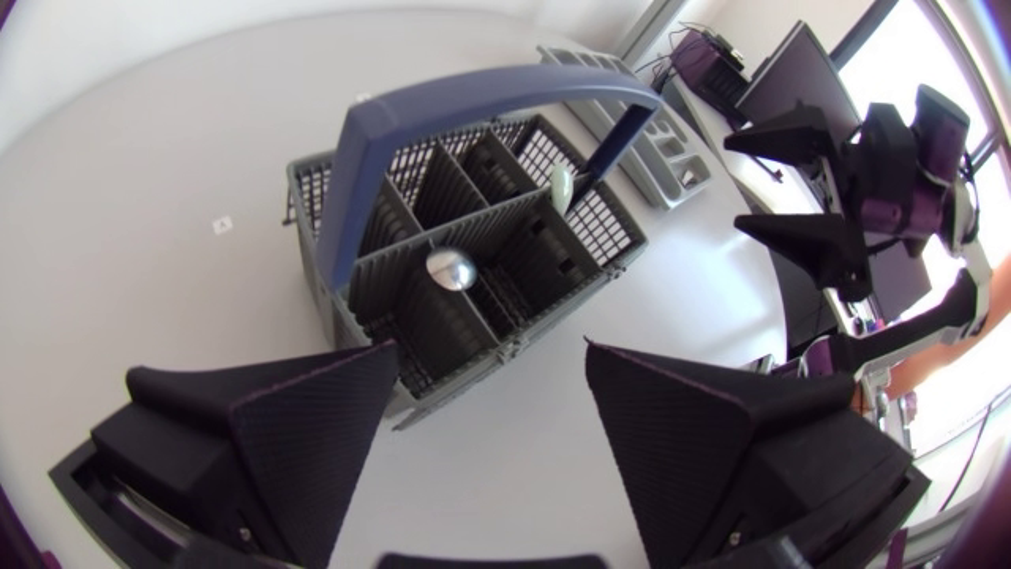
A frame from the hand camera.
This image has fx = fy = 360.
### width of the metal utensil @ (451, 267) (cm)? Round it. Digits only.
3

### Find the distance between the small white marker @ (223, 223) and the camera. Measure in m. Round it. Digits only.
0.25

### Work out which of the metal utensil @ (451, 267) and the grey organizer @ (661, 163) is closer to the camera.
metal utensil

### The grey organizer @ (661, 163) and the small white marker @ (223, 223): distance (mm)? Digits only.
610

